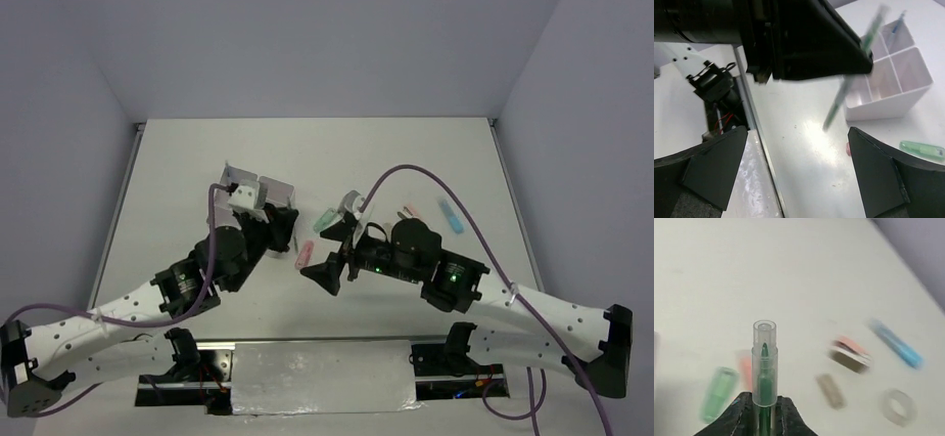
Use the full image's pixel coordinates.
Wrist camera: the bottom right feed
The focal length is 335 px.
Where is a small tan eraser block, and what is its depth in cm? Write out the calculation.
Pixel: (829, 391)
Endpoints: (822, 375), (840, 408)
Size in pixels = sqrt((840 - 822)^2 + (408 - 375)^2) = 38 px
Real size ≈ 5.7 cm
Depth = focal length * real size / size in pixels = 335 * 5.7 / 38 = 50.2 cm
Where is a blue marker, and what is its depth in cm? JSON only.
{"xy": [896, 345], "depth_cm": 59.8}
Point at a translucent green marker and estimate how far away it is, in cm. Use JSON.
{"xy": [764, 387], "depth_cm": 12.7}
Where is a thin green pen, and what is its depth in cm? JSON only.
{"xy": [763, 352], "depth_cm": 12.3}
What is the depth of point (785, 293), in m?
0.605
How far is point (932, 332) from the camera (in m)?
0.670
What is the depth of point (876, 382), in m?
0.552
